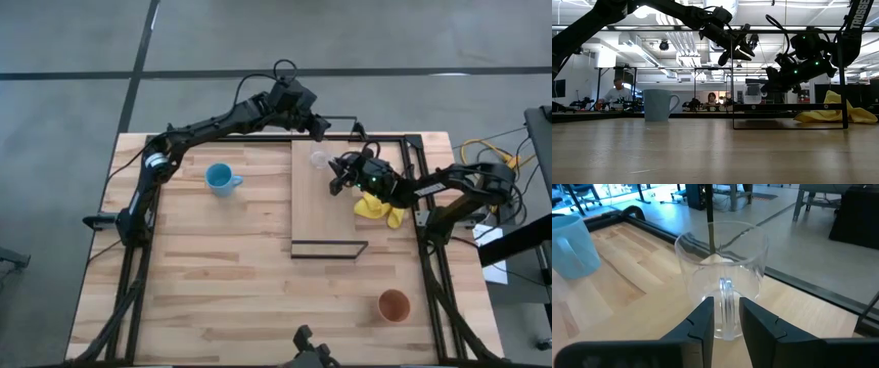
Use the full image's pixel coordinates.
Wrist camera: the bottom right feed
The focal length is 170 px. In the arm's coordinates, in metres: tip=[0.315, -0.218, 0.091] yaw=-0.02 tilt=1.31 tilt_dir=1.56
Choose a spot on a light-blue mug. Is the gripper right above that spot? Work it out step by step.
Light-blue mug: pixel (573, 245)
Spot straight below the gripper: (731, 303)
Gap right in the image ≈ -0.259 m
Gap up in the image ≈ 0.187 m
Image right, in the arm's axes = (cos(yaw), sin(yaw)) = (cos(-0.02), sin(-0.02)) = (1.000, -0.020)
Image up, in the arm's axes = (-sin(yaw), cos(yaw)) = (0.020, 1.000)
Move = gap right · image right + gap up · image up = -0.259 · (1.000, -0.020) + 0.187 · (0.020, 1.000) = (-0.255, 0.192) m
New position = tip + move = (0.315, -0.218) + (-0.255, 0.192) = (0.060, -0.026) m
Distance to move = √((-0.255)² + 0.192²) = 0.319 m
Lined up (within 0.02 m)? 0.319 ≥ 0.02, so no
